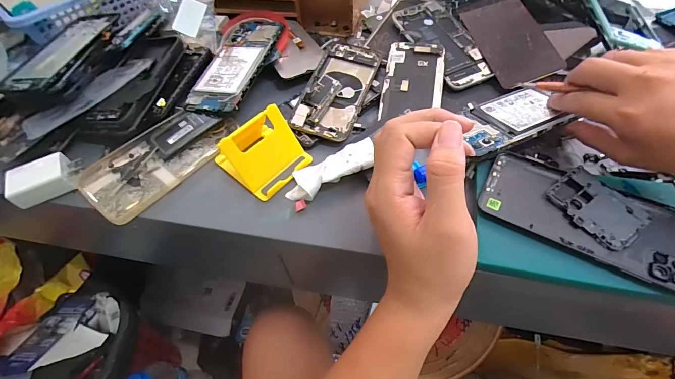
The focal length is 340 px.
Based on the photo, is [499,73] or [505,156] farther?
[499,73]

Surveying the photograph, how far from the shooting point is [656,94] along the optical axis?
24.5 centimetres

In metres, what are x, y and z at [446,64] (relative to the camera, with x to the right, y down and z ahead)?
(0.129, -0.148, 0.399)

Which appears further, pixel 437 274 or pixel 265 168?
pixel 265 168

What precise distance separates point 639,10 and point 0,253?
1103 millimetres

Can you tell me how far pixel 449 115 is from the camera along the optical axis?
243 mm

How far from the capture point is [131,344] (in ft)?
2.048

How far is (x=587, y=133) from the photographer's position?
312 mm

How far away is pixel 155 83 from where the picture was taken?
369 millimetres

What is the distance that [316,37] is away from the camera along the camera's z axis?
0.468 m

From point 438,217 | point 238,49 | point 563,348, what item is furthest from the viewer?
point 563,348

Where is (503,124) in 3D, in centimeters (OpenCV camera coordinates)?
(16.5, -6.4, 33.4)

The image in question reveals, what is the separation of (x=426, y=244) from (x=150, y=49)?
16.40 inches

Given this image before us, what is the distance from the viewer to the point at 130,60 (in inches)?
16.35

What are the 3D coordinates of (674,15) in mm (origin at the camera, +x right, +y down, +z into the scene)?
(436, -225, 433)

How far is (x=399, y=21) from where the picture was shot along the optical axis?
44.1 cm

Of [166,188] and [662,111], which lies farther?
[166,188]

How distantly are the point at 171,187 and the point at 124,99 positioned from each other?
0.397 feet

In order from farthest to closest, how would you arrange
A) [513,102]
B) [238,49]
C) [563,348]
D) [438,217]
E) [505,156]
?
[563,348] → [238,49] → [513,102] → [505,156] → [438,217]

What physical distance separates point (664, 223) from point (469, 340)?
42.2 centimetres

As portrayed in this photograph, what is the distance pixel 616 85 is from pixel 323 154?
0.854 ft

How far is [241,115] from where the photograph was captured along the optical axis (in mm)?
393

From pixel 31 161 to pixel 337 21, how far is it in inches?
16.11
